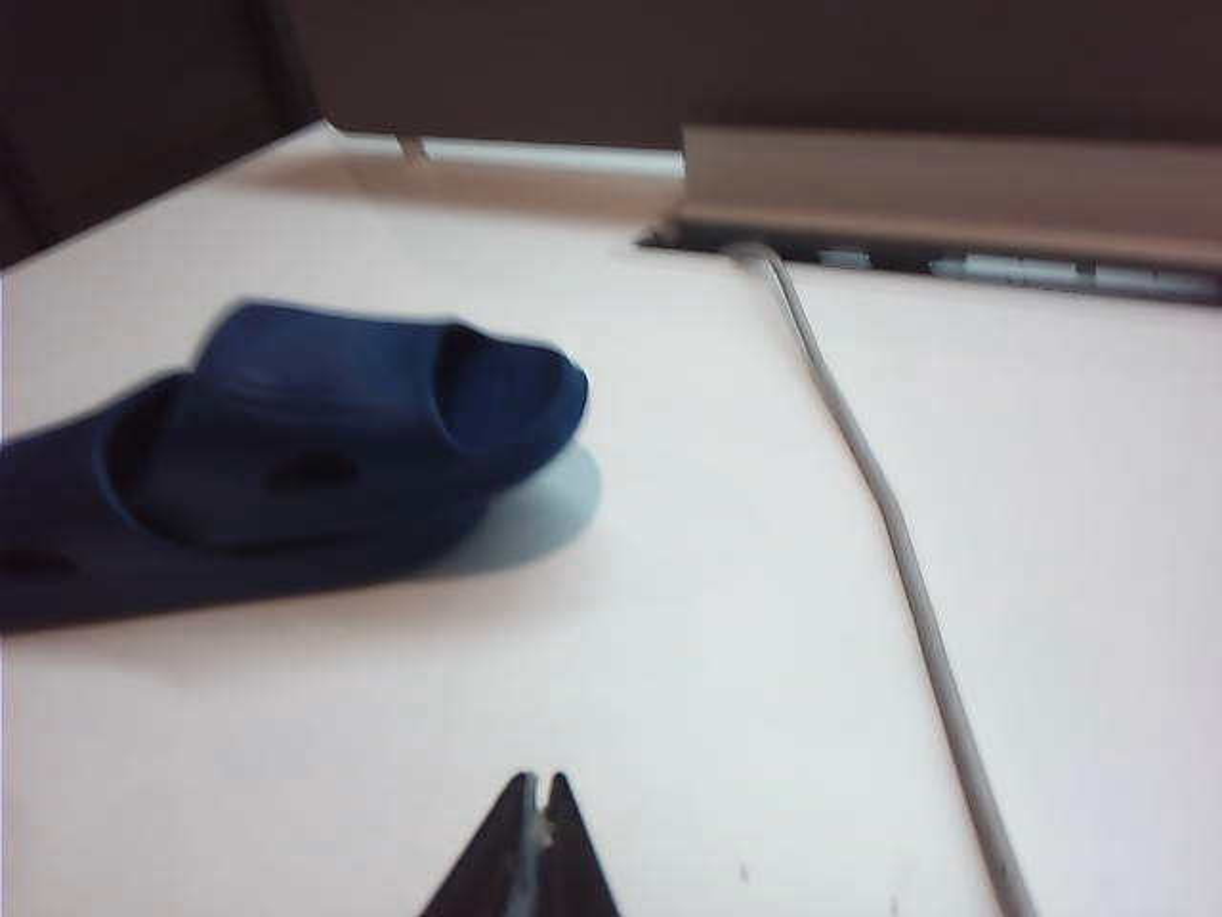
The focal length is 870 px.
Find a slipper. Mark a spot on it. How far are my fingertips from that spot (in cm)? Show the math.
Where the fingertips would meet: at (540, 793), depth ≈ 9.6 cm
Slipper: at (329, 449), depth ≈ 32.7 cm
Ahead = object depth - fingertip depth = 32.7 - 9.6 = 23.1 cm
Right of the fingertips ≈ -10.1 cm
Down from the fingertips ≈ -3.9 cm
Total distance = √(ahead² + right² + down²) = √(23.1² + (-10.1)² + (-3.9)²) = 25.5 cm
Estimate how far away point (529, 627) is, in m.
0.34
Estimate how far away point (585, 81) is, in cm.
70.5
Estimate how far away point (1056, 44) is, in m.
0.53
